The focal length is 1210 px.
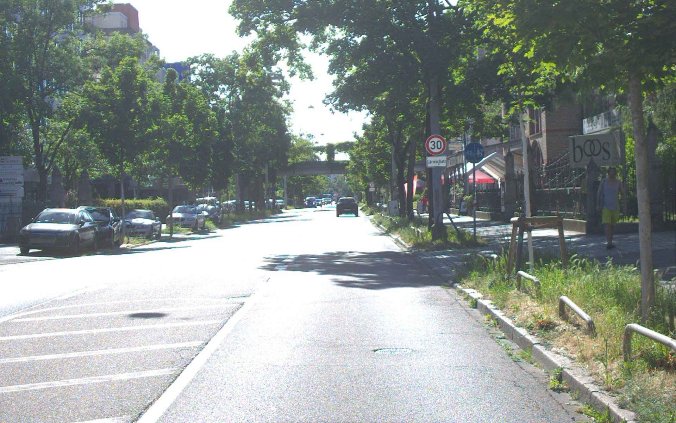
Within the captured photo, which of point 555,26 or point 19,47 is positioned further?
point 19,47

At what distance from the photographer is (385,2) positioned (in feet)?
111

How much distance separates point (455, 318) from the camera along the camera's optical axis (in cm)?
1415

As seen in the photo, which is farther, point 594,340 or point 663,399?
point 594,340

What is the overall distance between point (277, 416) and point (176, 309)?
24.2ft

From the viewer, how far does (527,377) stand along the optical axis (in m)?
9.78

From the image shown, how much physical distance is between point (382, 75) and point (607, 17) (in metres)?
24.3

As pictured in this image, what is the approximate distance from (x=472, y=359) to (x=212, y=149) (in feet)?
209

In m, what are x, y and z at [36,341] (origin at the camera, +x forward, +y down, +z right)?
(12.11, 1.34, -3.01)

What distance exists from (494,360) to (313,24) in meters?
25.0

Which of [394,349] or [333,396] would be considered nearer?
[333,396]

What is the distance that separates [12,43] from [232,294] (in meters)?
47.6

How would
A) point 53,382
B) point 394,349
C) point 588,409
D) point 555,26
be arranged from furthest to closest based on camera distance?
point 394,349
point 555,26
point 53,382
point 588,409

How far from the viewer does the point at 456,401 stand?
340 inches

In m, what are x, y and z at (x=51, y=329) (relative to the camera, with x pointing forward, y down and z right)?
(13.20, 1.32, -3.11)

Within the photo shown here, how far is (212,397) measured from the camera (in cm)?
872

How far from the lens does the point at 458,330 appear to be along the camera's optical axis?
12.9 meters

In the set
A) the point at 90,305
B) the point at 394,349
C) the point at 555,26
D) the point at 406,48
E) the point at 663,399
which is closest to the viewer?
the point at 663,399

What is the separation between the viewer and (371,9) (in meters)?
32.3

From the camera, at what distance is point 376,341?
12.0 meters

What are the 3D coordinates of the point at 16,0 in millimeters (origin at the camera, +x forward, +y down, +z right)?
(60354, -10271, -15981)

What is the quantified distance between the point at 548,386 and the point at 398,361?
176 cm

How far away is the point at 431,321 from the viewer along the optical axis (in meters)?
13.8
